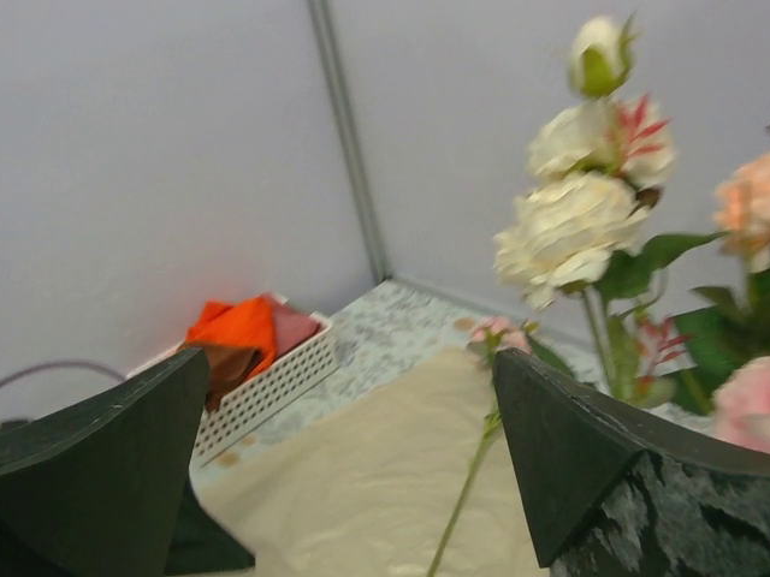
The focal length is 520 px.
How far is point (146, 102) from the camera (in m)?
0.74
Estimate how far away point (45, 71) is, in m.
0.66
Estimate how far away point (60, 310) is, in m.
0.74
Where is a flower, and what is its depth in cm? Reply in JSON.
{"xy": [580, 216], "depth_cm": 23.7}
